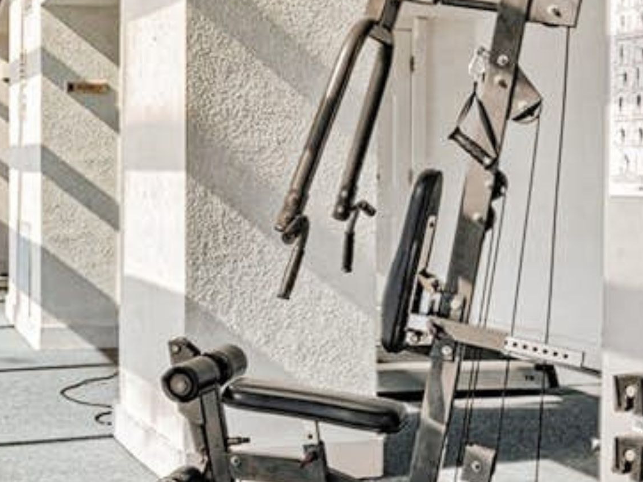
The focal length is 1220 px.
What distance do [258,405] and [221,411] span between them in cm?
13

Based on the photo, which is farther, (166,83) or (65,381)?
(65,381)

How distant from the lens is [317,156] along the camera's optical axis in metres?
3.55

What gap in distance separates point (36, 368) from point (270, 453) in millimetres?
3074

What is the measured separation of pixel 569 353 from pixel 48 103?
5824 millimetres

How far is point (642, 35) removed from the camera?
3.23 metres

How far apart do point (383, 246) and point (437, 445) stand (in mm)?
5303

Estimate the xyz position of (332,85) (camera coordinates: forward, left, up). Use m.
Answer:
(3.48, -0.03, 0.44)

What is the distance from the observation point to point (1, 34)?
12.1 metres

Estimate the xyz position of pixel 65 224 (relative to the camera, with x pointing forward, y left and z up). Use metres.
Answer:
(8.51, 1.82, 0.11)

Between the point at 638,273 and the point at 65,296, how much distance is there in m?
5.73

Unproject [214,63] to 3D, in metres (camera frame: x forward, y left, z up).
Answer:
(4.74, 0.42, 0.70)

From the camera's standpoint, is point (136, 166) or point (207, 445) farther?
point (136, 166)

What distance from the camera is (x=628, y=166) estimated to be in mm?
3298

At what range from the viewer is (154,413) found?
5153mm

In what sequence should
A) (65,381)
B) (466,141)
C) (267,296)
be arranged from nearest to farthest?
(466,141)
(267,296)
(65,381)

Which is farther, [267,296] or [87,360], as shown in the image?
[87,360]

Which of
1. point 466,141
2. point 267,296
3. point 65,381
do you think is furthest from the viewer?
point 65,381

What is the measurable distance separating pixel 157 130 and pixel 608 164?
7.35 ft

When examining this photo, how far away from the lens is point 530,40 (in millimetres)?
8456

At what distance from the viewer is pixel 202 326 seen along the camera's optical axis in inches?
188

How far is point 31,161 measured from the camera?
8840 mm

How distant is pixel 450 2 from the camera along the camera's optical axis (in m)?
3.93
